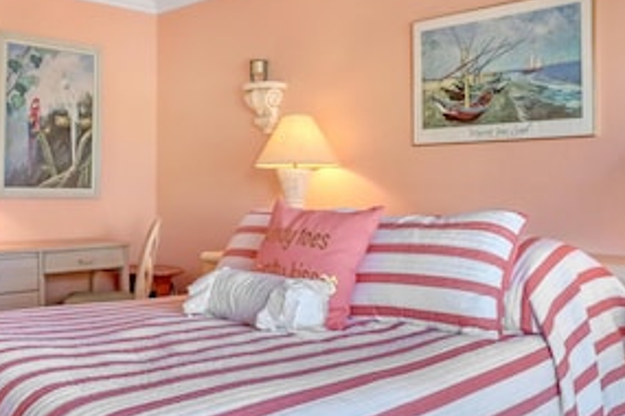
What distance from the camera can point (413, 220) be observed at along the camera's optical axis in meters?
2.64

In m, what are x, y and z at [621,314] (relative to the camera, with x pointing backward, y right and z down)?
(-2.55, 1.09, 0.37)

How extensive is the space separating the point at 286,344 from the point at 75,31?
3364 mm

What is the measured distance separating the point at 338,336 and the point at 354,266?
1.15ft

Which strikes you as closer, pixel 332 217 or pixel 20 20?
pixel 332 217

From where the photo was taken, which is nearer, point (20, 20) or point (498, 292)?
point (498, 292)

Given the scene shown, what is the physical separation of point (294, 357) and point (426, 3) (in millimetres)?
2215

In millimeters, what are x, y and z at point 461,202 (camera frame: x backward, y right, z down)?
(-3377, 706, -29)

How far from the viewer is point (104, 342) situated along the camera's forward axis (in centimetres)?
199

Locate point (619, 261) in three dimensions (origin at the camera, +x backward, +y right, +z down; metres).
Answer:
(-2.68, 1.14, 0.20)

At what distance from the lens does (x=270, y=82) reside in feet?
13.6

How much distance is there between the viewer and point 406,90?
3.58m

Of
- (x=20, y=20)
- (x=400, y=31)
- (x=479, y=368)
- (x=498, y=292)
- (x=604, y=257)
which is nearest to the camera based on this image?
(x=479, y=368)

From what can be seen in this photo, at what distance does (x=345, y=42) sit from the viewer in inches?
152

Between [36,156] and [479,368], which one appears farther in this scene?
[36,156]

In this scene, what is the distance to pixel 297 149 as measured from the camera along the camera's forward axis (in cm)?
371

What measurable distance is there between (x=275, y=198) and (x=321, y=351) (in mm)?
2308

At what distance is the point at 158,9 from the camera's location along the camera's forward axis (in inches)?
197

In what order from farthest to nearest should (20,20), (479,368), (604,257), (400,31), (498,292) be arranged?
(20,20), (400,31), (604,257), (498,292), (479,368)

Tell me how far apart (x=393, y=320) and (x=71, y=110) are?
3076 mm

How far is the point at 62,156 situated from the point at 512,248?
324cm

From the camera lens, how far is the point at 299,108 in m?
4.10

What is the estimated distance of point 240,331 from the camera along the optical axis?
2.23m
